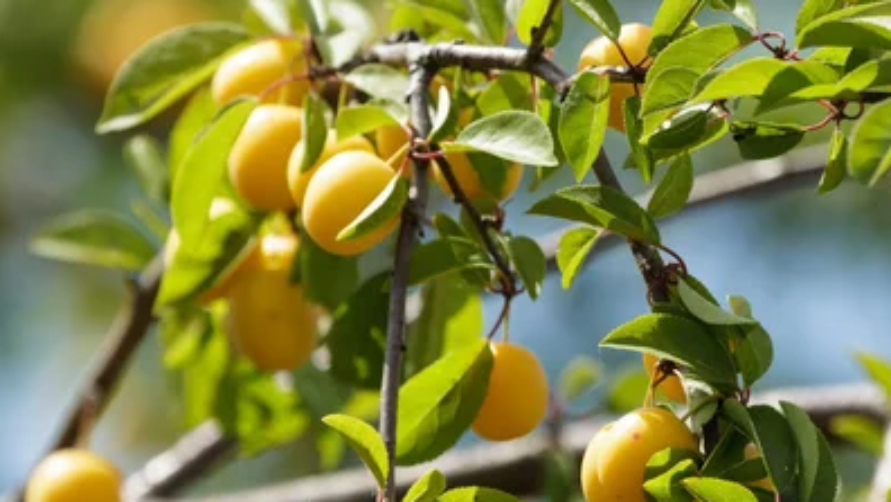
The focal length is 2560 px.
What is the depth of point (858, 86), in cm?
57.4
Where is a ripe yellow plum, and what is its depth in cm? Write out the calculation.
Location: (271, 309)
Endpoints: (266, 235), (275, 370)
Span in pixels = √((275 - 266)² + (370 - 235)²) = 135 px
Physical span ≈ 3.9 cm
Depth = focal length × physical span / span in pixels = 2560 × 3.9 / 135 = 74.0 cm
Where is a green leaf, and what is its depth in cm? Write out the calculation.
Location: (165, 73)
Endpoints: (97, 122), (239, 25)
Span in pixels = √((239 - 97)² + (122 - 25)²) = 172 px
Physical span ≈ 5.0 cm
Depth = focal length × physical span / span in pixels = 2560 × 5.0 / 172 = 74.4 cm
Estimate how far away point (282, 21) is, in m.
0.728
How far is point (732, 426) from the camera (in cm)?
57.3
